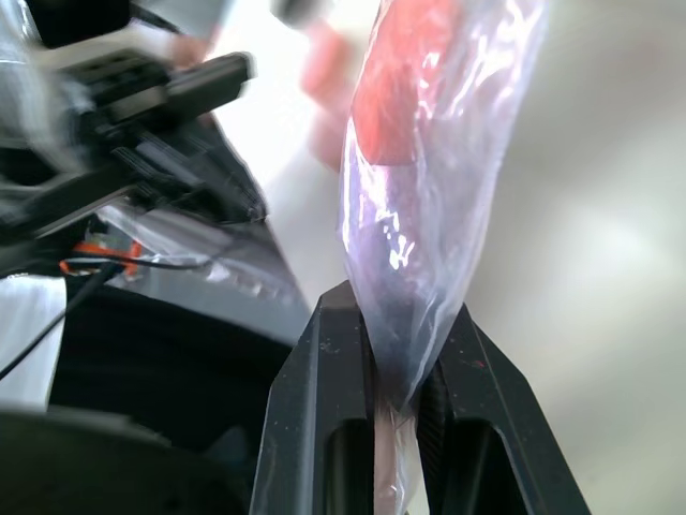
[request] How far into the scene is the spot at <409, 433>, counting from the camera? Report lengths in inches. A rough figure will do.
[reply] 3 in
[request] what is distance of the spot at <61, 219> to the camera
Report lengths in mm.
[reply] 168 mm
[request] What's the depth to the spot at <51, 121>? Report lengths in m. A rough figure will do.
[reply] 0.17 m
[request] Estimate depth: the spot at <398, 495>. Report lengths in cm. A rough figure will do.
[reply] 8 cm
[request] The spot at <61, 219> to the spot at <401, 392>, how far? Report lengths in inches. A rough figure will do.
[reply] 6 in
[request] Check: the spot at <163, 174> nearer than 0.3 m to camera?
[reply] Yes
